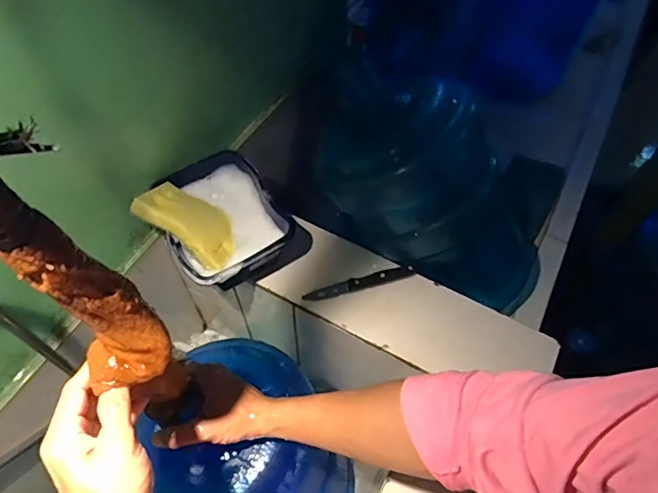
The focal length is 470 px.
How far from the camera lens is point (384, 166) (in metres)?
0.66

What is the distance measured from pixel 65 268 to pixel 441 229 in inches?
20.61

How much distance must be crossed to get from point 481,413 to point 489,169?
0.49m

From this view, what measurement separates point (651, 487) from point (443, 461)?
0.504 ft

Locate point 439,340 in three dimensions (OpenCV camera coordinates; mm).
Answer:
(157, 134, 675)

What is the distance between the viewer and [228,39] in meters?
0.81

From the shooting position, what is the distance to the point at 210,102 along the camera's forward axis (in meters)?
0.84

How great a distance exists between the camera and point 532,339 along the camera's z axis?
2.207 ft

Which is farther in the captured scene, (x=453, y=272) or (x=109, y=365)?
(x=453, y=272)

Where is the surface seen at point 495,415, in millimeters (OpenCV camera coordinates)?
(124, 126, 353)

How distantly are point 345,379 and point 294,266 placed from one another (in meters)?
0.33

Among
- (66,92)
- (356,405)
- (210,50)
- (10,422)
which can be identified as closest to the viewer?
(356,405)

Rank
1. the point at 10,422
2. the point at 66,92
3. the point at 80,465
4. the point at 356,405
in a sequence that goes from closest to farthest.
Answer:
1. the point at 80,465
2. the point at 356,405
3. the point at 66,92
4. the point at 10,422

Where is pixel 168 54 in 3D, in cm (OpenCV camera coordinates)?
(-24.8, -29.8, 73.5)

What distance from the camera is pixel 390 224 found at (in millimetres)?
684

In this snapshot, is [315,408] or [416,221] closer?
[315,408]

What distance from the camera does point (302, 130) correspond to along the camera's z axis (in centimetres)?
103.0

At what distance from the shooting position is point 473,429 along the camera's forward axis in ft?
1.16

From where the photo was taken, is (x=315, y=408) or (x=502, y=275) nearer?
(x=315, y=408)

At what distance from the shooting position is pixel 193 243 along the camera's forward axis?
649mm

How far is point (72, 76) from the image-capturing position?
529 millimetres

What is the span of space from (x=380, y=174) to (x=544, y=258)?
0.48 m

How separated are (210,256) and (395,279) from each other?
0.27m
